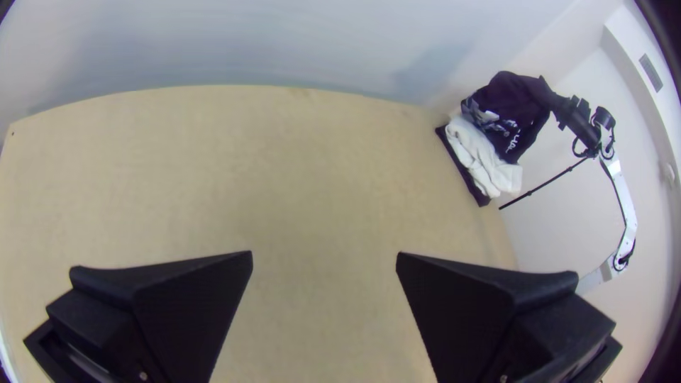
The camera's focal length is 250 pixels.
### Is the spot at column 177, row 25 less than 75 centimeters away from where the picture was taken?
yes

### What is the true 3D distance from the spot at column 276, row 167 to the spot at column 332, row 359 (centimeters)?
27 centimeters

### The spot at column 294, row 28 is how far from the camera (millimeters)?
425 millimeters

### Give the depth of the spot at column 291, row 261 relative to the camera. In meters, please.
0.29 meters

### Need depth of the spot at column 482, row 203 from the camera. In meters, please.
0.59 meters

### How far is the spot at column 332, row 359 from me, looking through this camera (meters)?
0.26 meters

